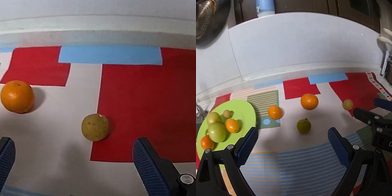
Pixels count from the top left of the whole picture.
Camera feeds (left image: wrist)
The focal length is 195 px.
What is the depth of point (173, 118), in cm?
19.8
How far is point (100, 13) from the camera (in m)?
0.295
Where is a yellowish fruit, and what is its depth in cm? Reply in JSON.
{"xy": [95, 127], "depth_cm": 18.2}
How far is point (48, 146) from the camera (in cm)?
19.3
